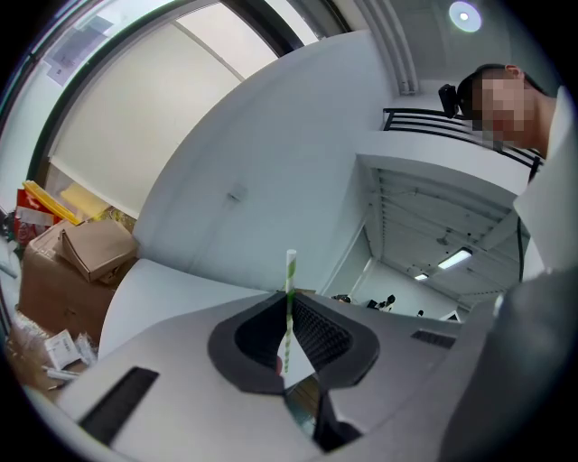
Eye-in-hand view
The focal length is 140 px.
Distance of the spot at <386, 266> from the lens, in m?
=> 4.990 m
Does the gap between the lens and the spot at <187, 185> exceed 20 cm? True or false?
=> True
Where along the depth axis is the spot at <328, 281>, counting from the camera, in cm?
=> 200.8 cm
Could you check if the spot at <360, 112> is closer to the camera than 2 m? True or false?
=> True
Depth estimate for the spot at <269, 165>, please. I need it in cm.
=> 73.4 cm
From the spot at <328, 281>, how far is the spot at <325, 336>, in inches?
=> 85.0 in
